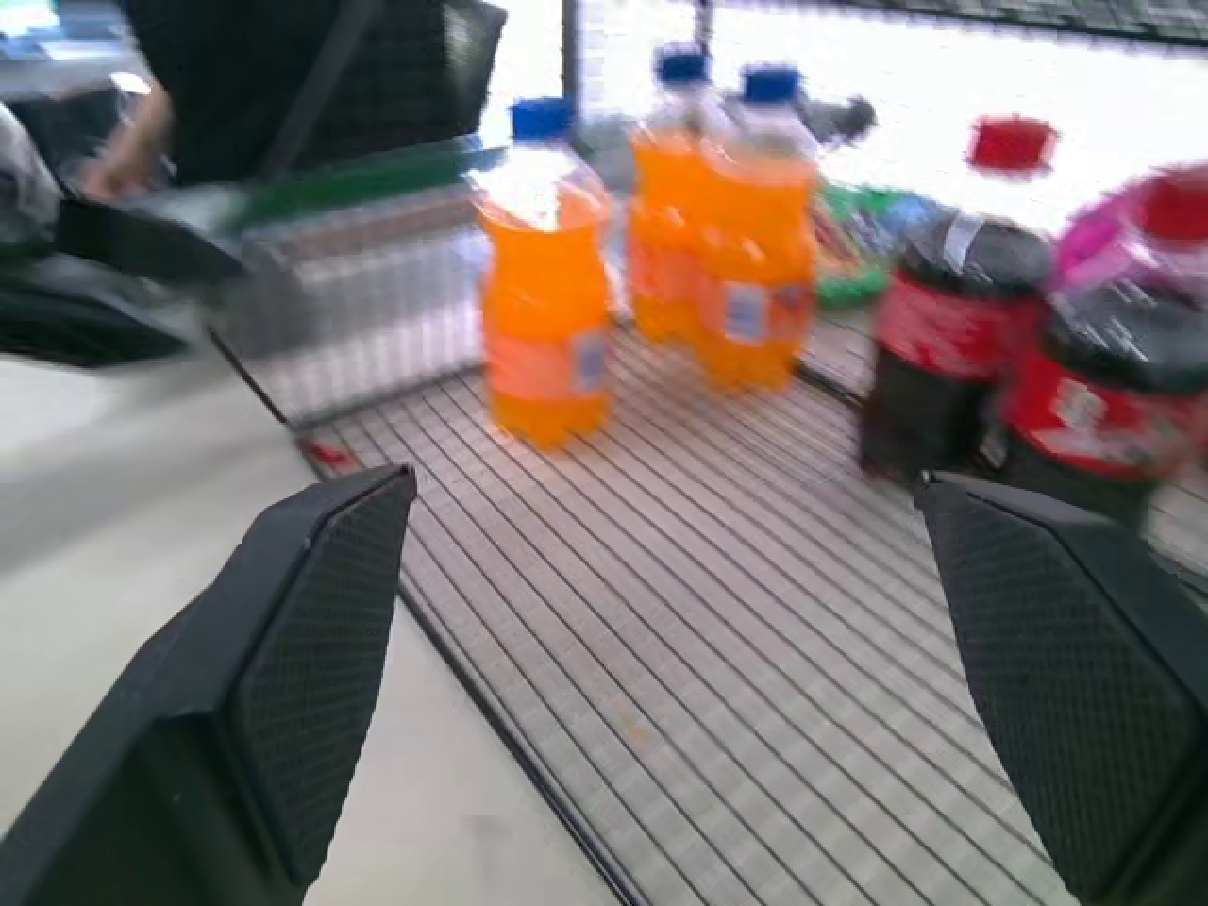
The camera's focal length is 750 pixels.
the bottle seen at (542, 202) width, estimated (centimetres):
5.4
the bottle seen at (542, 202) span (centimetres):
15.5
